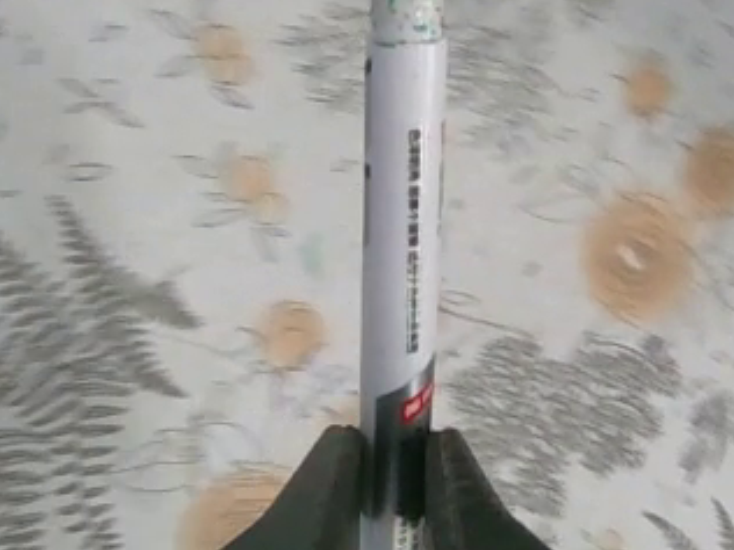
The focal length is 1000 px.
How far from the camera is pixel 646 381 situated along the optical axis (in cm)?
31.9

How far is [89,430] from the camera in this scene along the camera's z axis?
260 mm

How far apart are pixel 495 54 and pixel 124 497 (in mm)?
164

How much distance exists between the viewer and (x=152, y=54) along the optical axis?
0.862 feet

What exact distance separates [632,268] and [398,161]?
0.685 ft

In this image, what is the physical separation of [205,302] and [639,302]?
0.456ft

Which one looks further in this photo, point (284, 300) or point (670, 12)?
point (670, 12)

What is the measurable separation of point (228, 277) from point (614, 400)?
130 mm

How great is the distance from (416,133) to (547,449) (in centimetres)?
20.3

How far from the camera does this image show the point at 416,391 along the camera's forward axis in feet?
0.430

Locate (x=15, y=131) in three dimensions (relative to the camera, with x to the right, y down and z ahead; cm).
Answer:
(-8.7, -3.5, 25.2)

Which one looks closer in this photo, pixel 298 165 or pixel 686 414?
pixel 298 165

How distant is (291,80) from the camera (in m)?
0.276

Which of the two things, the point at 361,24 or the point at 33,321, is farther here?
the point at 361,24

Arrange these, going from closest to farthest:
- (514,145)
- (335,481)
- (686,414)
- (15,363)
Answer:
1. (335,481)
2. (15,363)
3. (514,145)
4. (686,414)

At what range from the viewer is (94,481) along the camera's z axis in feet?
0.854

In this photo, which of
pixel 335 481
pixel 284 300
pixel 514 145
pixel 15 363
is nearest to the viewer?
pixel 335 481

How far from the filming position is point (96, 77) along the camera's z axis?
0.258 metres

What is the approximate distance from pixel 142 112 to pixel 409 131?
0.155 meters

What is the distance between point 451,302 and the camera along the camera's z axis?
0.967 ft

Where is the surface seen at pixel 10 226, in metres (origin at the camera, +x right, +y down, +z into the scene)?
(-0.088, -0.012, 0.252)

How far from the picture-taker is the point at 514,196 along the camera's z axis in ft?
0.986

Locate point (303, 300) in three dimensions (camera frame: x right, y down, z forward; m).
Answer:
(-0.017, 0.007, 0.279)
